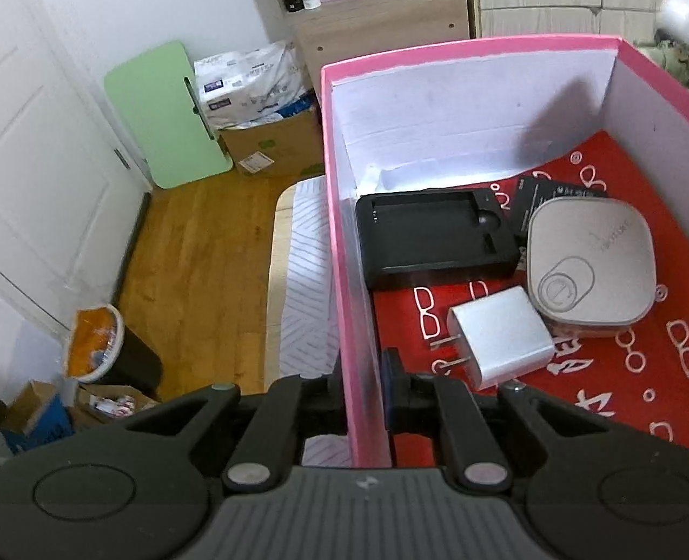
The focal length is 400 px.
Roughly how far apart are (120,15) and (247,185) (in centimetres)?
85.1

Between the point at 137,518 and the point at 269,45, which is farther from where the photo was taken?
the point at 269,45

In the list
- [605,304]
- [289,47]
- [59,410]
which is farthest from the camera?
[289,47]

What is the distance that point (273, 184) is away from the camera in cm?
140.8

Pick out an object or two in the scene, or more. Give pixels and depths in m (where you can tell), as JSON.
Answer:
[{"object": "red liner", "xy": [683, 378]}, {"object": "black tray", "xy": [429, 237], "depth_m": 0.220}, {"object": "grey square case", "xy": [591, 259], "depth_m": 0.178}, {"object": "white charger", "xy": [499, 337], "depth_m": 0.172}]

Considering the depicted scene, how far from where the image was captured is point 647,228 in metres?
0.170

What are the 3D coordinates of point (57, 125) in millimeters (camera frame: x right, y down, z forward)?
(-1031, -524, 1060)

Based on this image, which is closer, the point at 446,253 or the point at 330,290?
the point at 446,253

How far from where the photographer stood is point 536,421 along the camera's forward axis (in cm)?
6.9

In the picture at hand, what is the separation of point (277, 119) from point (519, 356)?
1241 millimetres

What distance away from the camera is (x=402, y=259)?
8.41 inches

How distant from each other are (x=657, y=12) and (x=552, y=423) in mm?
1360

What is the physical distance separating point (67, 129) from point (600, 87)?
1.549 metres

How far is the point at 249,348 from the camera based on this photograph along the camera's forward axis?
1061 mm

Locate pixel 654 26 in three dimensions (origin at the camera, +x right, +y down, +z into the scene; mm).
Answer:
(937, -765, 737)

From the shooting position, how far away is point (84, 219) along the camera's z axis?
1.177 metres

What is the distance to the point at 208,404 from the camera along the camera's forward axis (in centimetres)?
7.8

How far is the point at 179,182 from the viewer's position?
1.564 meters
